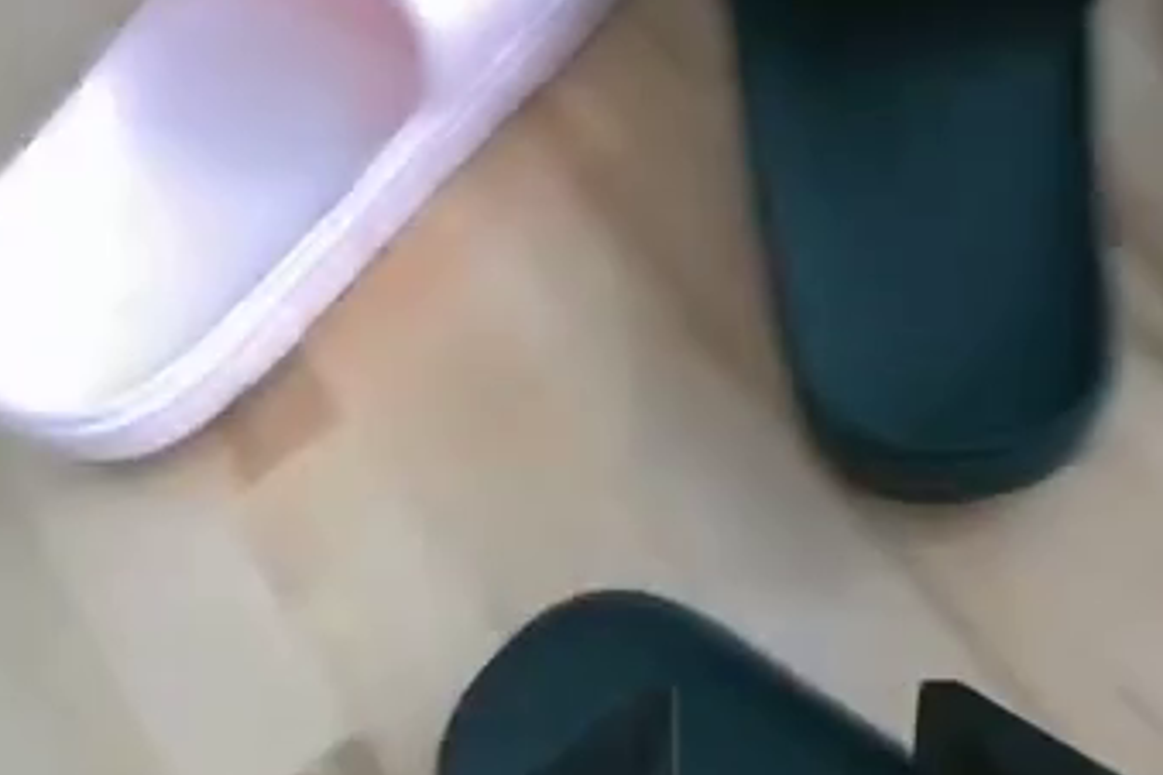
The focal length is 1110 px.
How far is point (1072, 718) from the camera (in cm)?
25.1
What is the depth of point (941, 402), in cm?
24.1
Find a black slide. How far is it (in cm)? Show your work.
Pixel: (907, 15)
Opposite edges: (760, 210), (1096, 205)
Apparent size = √((1096 - 760)² + (210 - 205)²) = 336 px
True size ≈ 7.6 cm
Distance = focal length × true size / apparent size = 1110 × 7.6 / 336 = 25.1 cm
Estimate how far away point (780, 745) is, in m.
0.23
